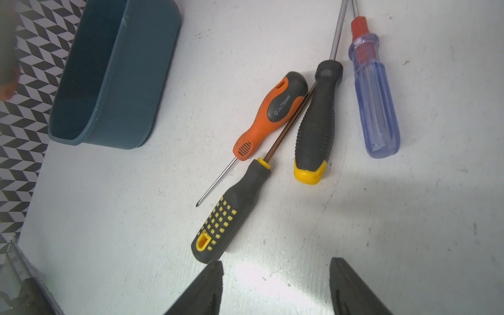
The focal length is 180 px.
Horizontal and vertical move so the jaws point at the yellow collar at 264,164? 0.004 metres to the left; 0.021 metres up
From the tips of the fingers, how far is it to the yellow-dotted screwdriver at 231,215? 0.057 metres
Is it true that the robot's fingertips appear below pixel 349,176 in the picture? yes
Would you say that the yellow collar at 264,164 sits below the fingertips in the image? no
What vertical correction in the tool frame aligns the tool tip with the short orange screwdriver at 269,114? 0.057 metres up
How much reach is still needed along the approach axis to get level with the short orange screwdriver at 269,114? 0.084 metres
